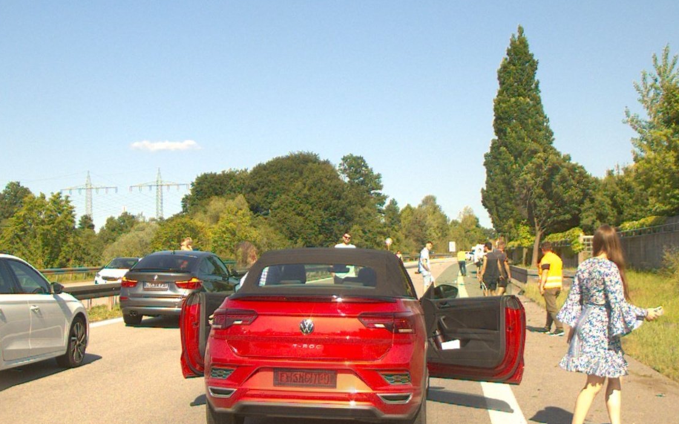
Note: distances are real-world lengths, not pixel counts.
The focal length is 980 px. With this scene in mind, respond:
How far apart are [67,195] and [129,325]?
5837cm

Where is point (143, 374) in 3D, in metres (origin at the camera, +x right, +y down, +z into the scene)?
(-2.41, 1.91, 11.84)

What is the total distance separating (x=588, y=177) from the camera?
54209 millimetres

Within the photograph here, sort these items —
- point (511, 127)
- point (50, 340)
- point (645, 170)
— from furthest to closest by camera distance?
1. point (511, 127)
2. point (645, 170)
3. point (50, 340)

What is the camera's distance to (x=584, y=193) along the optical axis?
175 ft

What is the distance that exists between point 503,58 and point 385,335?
197ft

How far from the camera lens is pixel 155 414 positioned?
8.98m

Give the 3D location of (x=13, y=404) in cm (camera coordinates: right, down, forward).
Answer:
(-314, 177, 918)

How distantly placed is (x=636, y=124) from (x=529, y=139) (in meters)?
20.1

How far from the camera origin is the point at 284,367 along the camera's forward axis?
7.30 m

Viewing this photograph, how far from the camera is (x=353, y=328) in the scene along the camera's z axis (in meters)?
7.31

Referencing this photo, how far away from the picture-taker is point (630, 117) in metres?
43.3

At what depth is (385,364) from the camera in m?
7.23

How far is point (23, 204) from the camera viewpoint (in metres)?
73.8

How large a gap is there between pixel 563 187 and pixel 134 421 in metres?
45.9

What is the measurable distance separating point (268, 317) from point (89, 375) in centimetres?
504

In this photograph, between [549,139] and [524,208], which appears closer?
[524,208]

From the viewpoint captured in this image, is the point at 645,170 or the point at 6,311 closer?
the point at 6,311

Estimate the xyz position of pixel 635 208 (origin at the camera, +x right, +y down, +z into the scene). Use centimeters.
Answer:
(1336, -10, 4538)

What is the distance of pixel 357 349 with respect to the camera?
23.9 feet

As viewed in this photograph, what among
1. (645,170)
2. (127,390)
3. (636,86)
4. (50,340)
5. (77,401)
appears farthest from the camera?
(636,86)

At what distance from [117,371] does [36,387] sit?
5.62ft

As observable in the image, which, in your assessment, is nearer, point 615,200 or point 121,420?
point 121,420
